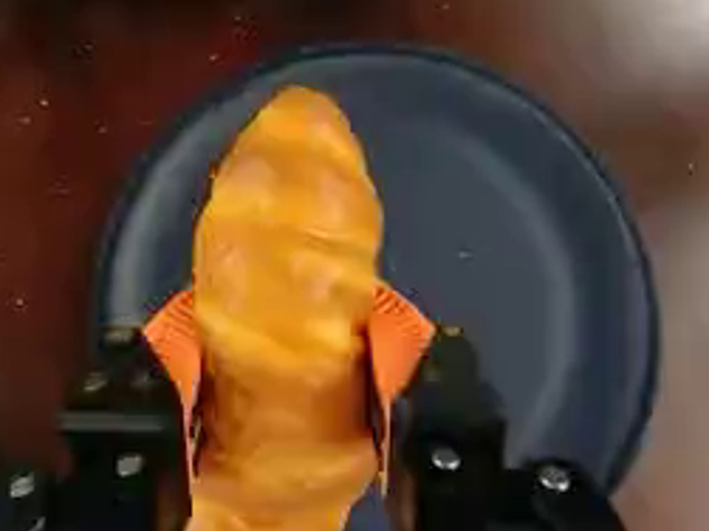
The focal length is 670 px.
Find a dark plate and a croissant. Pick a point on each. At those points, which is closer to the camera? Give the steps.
Dark plate: at (515, 247), depth ≈ 32.3 cm
Croissant: at (289, 227), depth ≈ 16.3 cm
Compare the depths: 16.3 < 32.3
Closer to the camera: croissant
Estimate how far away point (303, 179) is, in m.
0.169
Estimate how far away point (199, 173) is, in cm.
32.8
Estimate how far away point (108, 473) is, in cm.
12.3
